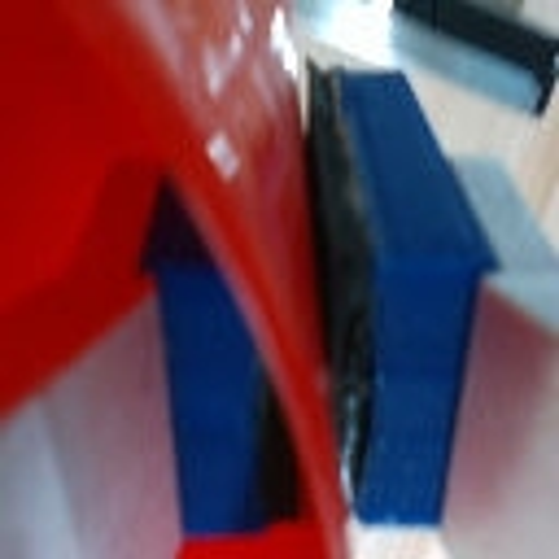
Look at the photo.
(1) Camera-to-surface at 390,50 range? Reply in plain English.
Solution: 32.9 cm, roughly.
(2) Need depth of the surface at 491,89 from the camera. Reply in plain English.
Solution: Its depth is about 33.6 cm.
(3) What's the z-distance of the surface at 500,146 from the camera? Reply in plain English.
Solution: It's roughly 35.8 cm from the lens.
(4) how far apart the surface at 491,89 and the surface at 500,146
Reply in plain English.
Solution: approx 3.5 cm
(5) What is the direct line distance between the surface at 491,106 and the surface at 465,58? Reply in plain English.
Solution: They're about 3.3 cm apart.
